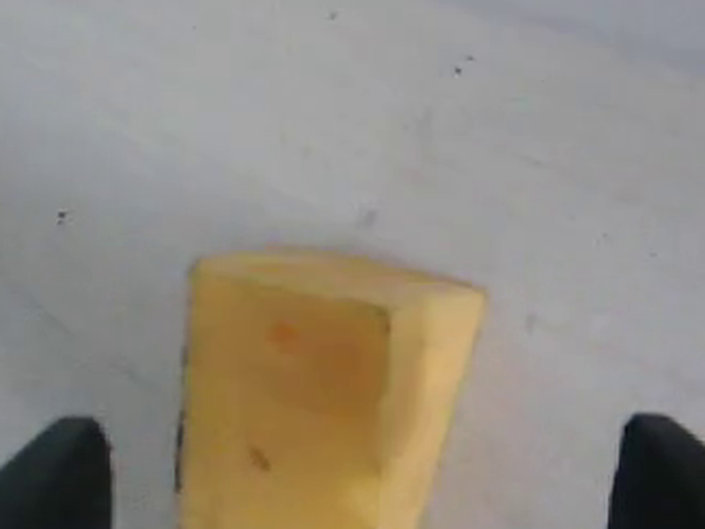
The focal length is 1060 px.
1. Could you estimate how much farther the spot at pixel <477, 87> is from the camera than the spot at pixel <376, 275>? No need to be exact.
Just about 1 in.
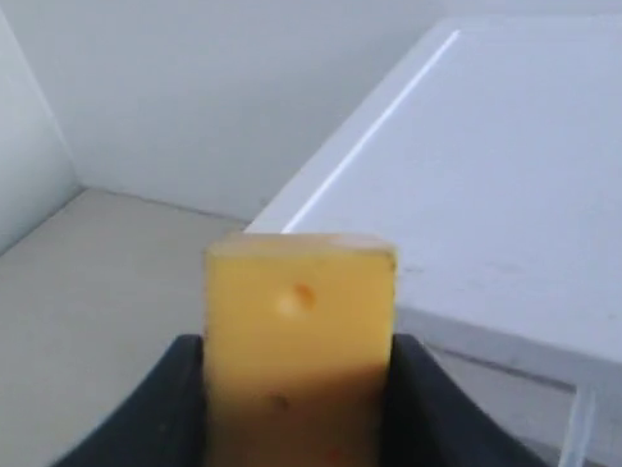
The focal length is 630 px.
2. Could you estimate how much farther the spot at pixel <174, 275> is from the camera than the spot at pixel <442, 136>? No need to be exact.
Just about 14 in.
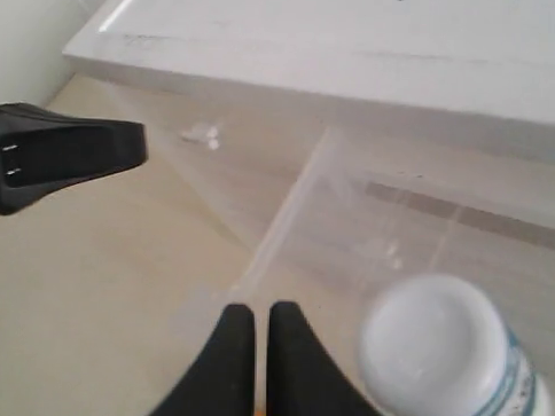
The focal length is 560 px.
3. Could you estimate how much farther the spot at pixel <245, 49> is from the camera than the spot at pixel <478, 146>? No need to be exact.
Just about 3 in.
